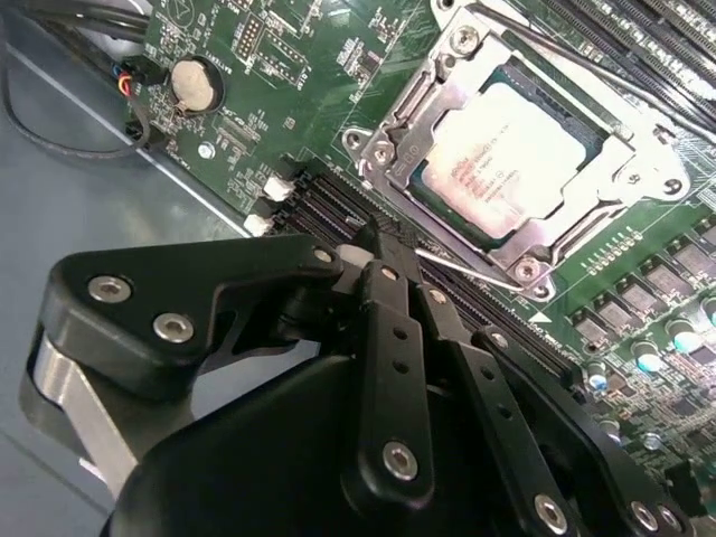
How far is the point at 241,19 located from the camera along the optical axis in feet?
0.540

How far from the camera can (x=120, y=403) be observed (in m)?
0.066

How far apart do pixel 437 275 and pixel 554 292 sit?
4.5cm

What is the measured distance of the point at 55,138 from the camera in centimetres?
17.9

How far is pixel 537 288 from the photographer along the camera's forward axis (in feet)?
0.574

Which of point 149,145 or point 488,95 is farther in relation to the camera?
point 149,145

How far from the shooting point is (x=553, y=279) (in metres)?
0.170

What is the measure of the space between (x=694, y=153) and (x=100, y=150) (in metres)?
0.222

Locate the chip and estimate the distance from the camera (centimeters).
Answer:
(509, 157), 14.8 centimeters

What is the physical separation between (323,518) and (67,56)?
9.73 inches

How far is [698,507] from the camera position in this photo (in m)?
0.171

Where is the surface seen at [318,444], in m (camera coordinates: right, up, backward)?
(-0.006, -0.027, -0.067)

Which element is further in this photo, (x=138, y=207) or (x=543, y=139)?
(x=138, y=207)

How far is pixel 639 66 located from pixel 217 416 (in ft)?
0.480

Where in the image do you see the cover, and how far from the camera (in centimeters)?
(559, 229), 15.4 centimeters

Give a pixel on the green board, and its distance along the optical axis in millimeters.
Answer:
(292,67), 166 millimeters

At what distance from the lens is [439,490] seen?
68 mm

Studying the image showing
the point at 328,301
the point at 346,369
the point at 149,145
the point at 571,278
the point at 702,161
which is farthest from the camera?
the point at 149,145

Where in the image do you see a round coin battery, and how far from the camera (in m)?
(196, 84), 0.176 m

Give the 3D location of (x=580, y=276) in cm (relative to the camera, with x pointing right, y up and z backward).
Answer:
(8.4, -0.4, -16.6)

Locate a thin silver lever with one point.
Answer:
[470,272]

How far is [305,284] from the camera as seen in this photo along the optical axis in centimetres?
10.8
